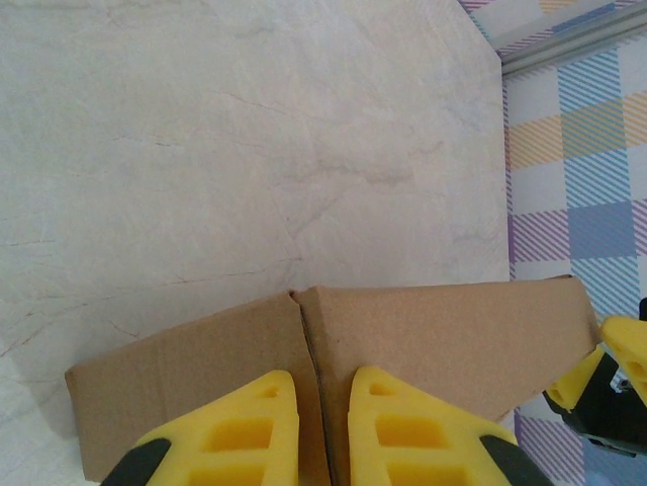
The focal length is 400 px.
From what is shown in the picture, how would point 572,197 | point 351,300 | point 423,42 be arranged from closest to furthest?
point 351,300, point 423,42, point 572,197

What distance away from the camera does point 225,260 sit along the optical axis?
0.236m

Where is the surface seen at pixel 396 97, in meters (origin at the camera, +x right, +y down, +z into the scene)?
(0.076, -0.141, 0.381)

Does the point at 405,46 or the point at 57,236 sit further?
the point at 405,46

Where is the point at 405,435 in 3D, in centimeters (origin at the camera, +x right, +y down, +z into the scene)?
(1.6, 3.4, 7.1)

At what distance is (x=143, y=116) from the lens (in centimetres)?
20.5

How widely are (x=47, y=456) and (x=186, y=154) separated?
15.6 cm

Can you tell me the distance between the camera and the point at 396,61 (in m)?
0.385

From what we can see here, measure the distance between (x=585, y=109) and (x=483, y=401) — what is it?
72.4cm

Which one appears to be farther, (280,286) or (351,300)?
(280,286)

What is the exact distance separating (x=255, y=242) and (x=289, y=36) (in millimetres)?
153

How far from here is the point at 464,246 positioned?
1.534ft

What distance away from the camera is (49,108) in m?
0.175

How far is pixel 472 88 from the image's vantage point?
1.691 feet

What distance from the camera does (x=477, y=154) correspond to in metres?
0.514

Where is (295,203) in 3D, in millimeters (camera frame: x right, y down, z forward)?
(-15, -29, 279)

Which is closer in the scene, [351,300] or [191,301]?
[351,300]

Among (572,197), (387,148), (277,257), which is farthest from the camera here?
(572,197)

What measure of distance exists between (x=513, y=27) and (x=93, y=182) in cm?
75.2

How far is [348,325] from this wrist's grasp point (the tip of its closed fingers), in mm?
17

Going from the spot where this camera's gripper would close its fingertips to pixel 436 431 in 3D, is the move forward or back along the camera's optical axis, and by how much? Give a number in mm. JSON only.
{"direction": "back", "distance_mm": 24}

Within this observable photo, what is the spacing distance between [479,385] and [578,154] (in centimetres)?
68.5

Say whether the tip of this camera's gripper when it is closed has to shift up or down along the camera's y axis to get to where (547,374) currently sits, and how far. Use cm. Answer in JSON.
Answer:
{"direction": "down", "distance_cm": 2.6}

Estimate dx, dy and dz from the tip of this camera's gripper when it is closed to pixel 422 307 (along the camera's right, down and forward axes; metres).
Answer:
(0.031, -0.016, 0.030)

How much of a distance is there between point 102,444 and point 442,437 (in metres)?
0.151

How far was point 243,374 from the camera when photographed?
10.5 centimetres

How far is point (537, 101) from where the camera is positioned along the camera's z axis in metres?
0.729
